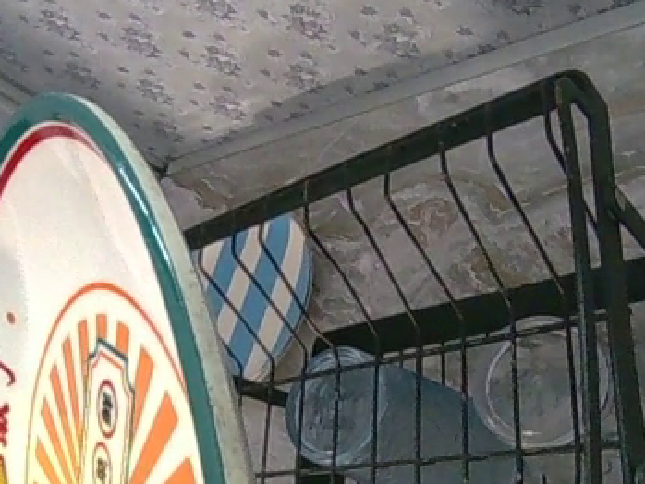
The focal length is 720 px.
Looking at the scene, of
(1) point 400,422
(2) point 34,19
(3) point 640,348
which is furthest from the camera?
(2) point 34,19

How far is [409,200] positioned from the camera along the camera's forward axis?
64.6 centimetres

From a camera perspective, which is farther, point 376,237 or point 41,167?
point 376,237

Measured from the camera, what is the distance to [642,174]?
0.519 metres

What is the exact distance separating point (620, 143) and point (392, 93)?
24.9 centimetres

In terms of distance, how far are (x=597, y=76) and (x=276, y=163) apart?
1.120ft

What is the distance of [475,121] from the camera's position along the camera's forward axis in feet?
0.997

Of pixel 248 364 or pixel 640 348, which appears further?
pixel 248 364

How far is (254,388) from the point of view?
484 millimetres

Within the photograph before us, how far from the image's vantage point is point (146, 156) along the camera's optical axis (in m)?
0.978

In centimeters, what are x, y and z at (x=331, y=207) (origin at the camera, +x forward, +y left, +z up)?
(70.8, -0.7, 3.2)

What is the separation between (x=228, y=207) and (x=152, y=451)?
70.0 centimetres

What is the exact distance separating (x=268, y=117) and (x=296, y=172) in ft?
0.364

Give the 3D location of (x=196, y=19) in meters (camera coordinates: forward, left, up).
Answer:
(0.710, 0.123, 0.215)

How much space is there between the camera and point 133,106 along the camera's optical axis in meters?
0.868

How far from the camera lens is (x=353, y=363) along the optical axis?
39.4 centimetres

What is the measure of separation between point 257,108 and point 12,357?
2.149ft

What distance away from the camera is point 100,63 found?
0.799m

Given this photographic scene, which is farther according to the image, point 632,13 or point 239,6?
point 239,6

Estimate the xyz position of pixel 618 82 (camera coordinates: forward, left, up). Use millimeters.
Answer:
(564, -215, 116)

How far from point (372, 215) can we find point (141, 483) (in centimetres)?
54.6

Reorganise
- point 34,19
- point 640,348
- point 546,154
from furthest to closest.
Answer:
point 34,19, point 546,154, point 640,348

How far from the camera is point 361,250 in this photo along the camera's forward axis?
0.659m
